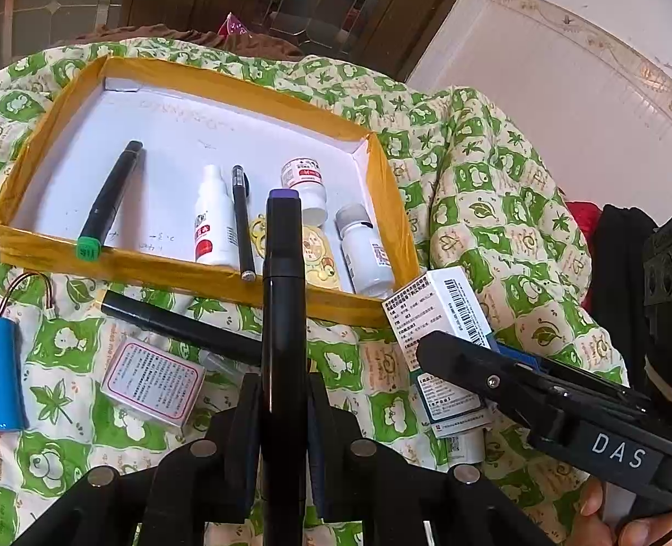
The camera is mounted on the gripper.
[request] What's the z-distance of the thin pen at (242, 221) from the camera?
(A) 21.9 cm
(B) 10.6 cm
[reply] (A)
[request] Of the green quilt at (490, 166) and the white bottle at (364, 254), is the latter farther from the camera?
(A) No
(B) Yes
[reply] (A)
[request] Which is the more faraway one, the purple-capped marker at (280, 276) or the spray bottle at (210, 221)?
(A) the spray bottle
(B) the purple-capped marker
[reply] (A)
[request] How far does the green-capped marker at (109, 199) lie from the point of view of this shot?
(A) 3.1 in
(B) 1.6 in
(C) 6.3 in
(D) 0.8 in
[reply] (C)
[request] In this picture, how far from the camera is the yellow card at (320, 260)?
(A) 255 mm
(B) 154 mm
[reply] (A)
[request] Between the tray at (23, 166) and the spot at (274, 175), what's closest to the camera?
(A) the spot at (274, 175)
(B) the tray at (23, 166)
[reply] (B)
